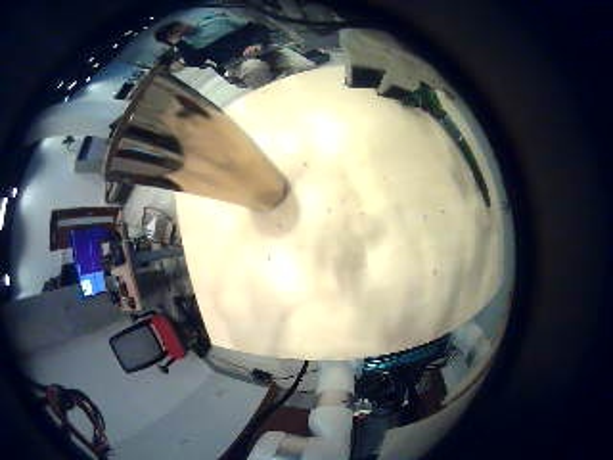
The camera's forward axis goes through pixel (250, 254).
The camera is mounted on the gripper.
Which of the spot at pixel <204, 133> and the spot at pixel <372, 284> is at the front, depth-wise?

The spot at pixel <204, 133>

Need depth of the spot at pixel <357, 221> from the camera.

22.6 cm

How much depth separates the spot at pixel <359, 192> from the spot at pixel <190, 282>?

135.2 cm

Distance of the spot at pixel <317, 355> from the lens?

28.9 cm

What is the depth value of the spot at pixel <165, 305>?

185.4 cm

Could you work out the distance between the spot at pixel <357, 221> and the spot at pixel <165, 305>?

234.9 cm

